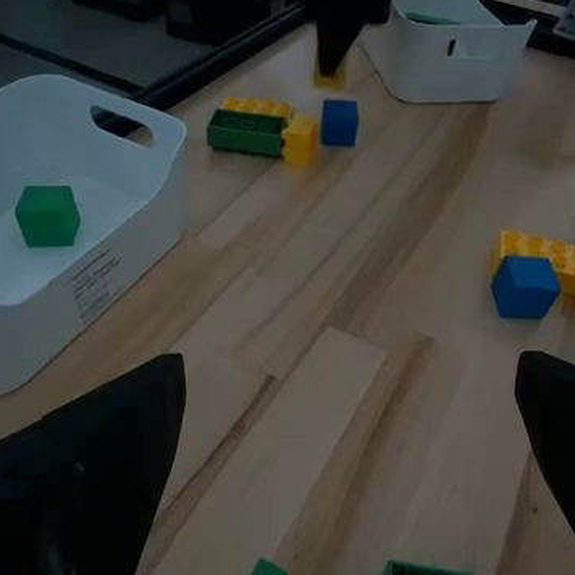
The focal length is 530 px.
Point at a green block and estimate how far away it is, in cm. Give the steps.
Pixel: (44, 210)
Endpoints: (47, 186), (47, 246)
Span in pixels = 246 - 186 = 60 px
True span: about 4.0 cm
Depth = focal length * true span / span in pixels = 530 * 4.0 / 60 = 35.3 cm
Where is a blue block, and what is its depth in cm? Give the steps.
Pixel: (525, 285)
Endpoints: (491, 288), (559, 288)
Span in pixels = 559 - 491 = 68 px
True span: about 4.2 cm
Depth = focal length * true span / span in pixels = 530 * 4.2 / 68 = 32.7 cm
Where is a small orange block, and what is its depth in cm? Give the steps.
Pixel: (299, 133)
Endpoints: (299, 115), (299, 165)
Span in pixels = 165 - 115 = 50 px
True span: about 4.1 cm
Depth = focal length * true span / span in pixels = 530 * 4.1 / 50 = 43.5 cm
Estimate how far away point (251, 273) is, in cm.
35.9
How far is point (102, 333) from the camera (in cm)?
31.7
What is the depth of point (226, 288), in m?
0.348
